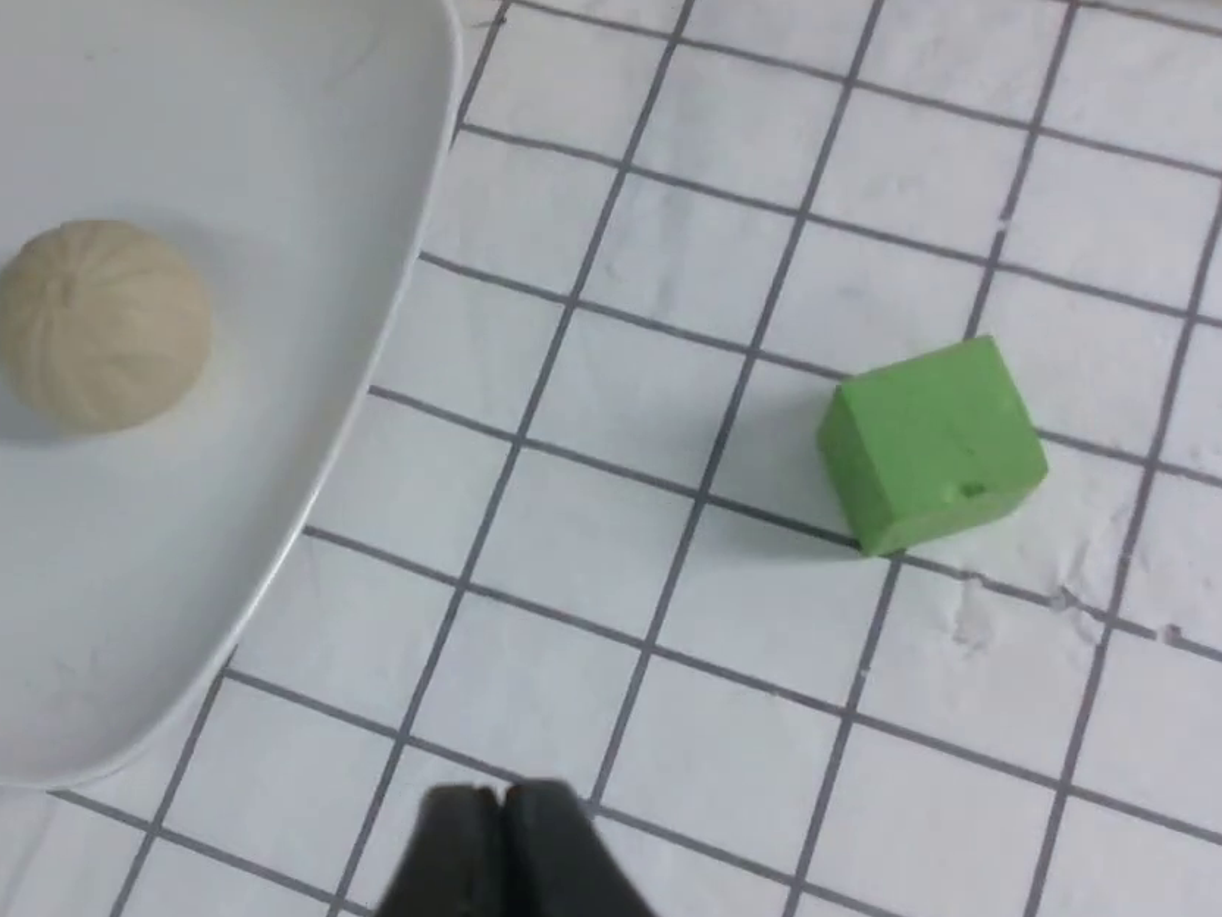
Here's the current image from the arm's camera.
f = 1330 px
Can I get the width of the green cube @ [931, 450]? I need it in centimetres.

4.5

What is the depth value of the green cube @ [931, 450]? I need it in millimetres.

288

